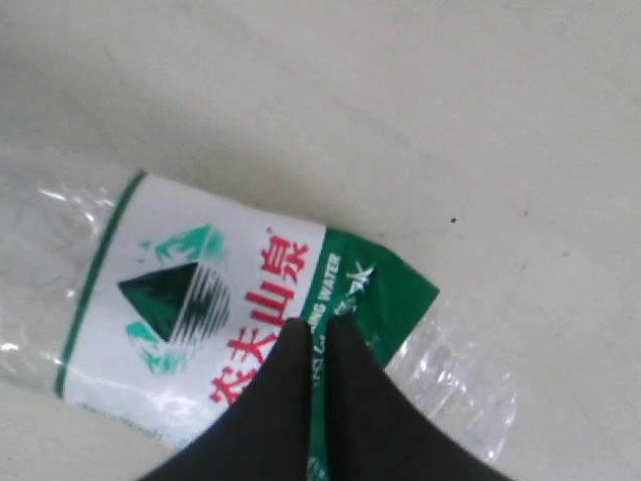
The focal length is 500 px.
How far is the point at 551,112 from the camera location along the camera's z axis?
14.7 cm

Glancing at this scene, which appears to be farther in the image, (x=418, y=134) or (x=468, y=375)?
(x=468, y=375)

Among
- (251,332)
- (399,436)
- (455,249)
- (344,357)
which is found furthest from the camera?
(455,249)

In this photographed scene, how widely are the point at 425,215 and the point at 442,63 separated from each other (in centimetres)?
4.7

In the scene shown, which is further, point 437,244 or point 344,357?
point 437,244

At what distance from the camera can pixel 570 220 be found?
0.514ft

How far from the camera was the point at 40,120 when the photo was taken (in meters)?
0.172

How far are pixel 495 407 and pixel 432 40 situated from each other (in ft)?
0.415

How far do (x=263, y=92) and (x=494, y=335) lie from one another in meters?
0.112

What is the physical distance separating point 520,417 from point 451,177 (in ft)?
0.297

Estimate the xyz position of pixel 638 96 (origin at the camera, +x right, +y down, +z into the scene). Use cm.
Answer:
(9.1, -4.1, 14.2)

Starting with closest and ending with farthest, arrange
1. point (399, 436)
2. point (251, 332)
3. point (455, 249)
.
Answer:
1. point (399, 436)
2. point (251, 332)
3. point (455, 249)

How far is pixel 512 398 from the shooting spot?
17.9cm

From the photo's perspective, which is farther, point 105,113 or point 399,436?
point 105,113

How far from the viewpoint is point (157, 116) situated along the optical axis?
16.5 cm

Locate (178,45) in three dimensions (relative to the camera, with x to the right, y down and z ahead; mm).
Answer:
(-45, -62, 156)

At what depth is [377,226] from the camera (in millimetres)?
166

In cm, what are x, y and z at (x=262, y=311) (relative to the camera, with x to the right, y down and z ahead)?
(-1.6, 2.0, 14.2)

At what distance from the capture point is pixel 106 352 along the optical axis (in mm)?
146

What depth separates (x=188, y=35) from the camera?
0.508 ft

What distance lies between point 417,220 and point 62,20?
131 millimetres

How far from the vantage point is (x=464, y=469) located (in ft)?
0.209
